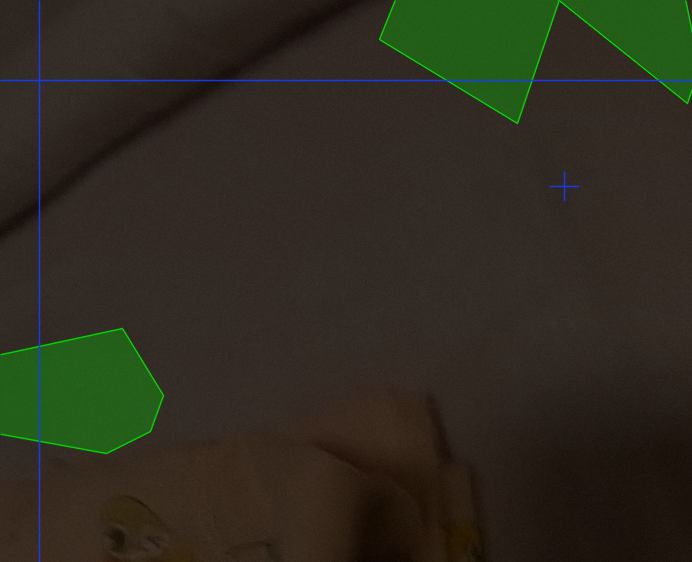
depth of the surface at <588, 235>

14.4cm.

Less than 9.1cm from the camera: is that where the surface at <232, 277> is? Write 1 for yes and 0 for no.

0

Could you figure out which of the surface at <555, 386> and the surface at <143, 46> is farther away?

The surface at <143, 46>.

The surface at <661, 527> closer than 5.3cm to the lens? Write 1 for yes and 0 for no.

0

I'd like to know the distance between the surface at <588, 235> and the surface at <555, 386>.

4.2cm.

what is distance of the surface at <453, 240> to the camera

16.4cm.

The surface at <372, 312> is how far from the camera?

16.4cm.

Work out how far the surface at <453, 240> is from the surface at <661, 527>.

9.2cm.

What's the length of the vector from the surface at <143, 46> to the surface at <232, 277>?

12.8cm.

